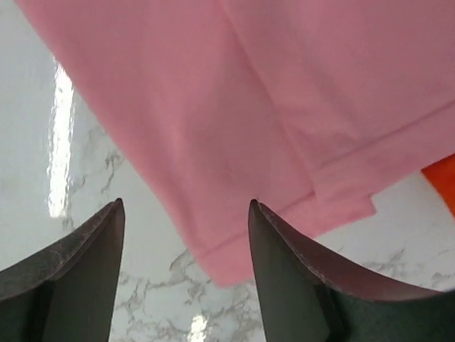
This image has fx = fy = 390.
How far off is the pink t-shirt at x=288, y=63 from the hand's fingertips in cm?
9.5
